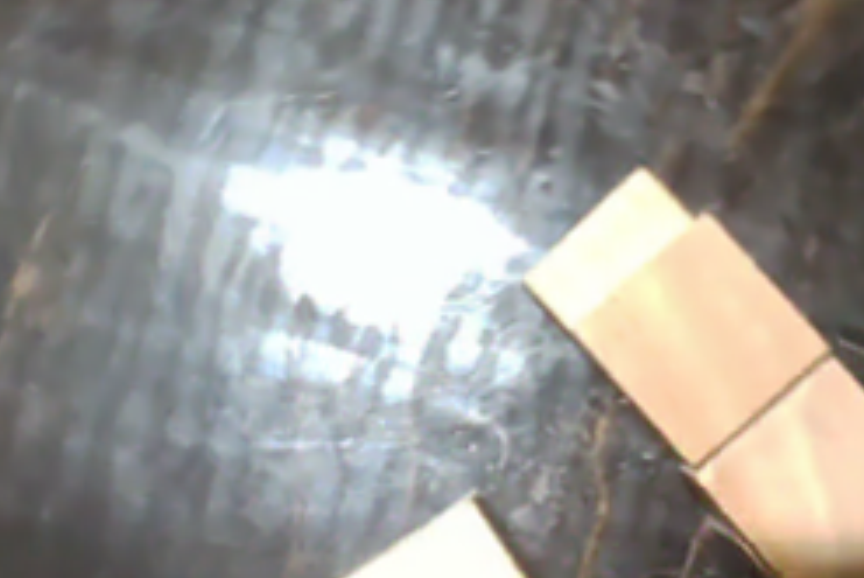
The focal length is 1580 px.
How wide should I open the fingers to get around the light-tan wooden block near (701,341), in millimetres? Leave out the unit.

29

